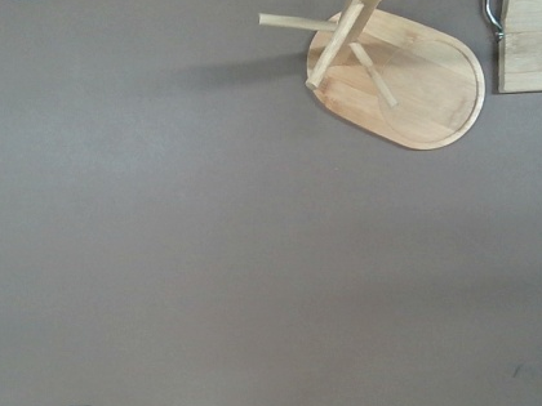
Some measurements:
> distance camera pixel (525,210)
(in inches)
Estimated at 24.7 inches.
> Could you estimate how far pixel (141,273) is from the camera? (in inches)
25.5 inches or so.
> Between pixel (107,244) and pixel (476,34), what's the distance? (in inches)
The distance is about 20.6 inches.
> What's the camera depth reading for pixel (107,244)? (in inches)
Looks like 25.4 inches.
